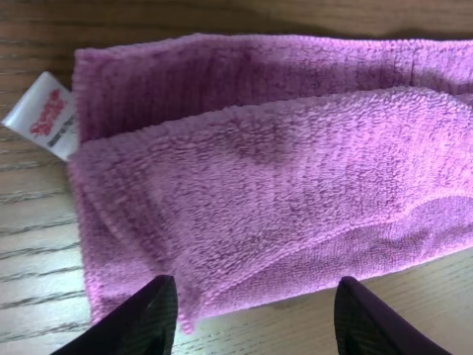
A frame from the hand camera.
**If I nudge the white tag located at (40, 117) horizontally to increase its separation from the gripper, does it move right or left?**
left

**If the white tag located at (40, 117) slid straight toward the gripper, which way would it move across this image, right or left?**
right

